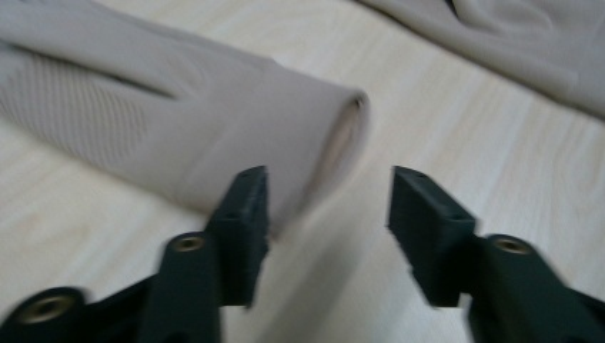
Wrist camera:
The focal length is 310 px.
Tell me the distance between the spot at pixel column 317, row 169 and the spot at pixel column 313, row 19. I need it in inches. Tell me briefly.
Roughly 4.3 inches.
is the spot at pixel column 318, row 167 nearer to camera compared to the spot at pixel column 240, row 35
Yep
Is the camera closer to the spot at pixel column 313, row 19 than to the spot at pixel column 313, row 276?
Nope
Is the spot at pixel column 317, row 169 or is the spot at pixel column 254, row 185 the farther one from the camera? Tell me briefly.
The more distant is the spot at pixel column 317, row 169.
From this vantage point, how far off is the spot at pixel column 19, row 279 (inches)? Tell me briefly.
About 4.6 inches from the camera.
